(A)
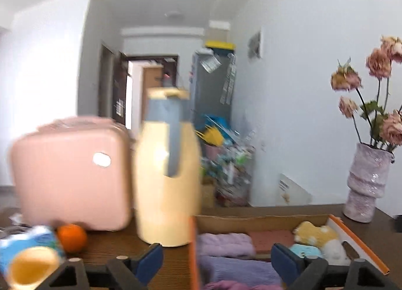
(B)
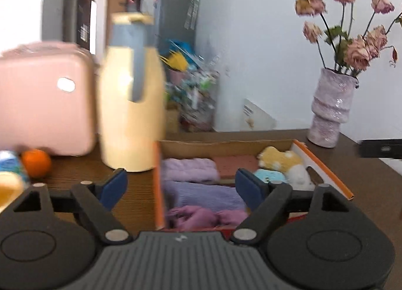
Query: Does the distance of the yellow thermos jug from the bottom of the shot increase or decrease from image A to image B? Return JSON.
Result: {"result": "increase"}
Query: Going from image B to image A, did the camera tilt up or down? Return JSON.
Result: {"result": "up"}
